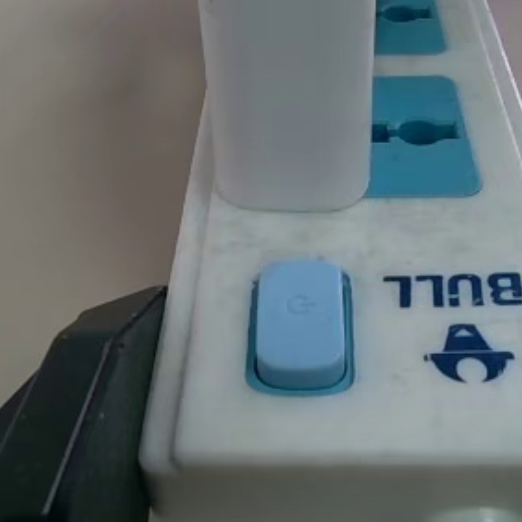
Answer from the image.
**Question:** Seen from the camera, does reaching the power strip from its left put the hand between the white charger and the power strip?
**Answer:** yes

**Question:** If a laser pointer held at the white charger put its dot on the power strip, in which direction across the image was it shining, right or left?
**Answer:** right

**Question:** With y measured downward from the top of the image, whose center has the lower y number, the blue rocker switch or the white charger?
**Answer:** the white charger

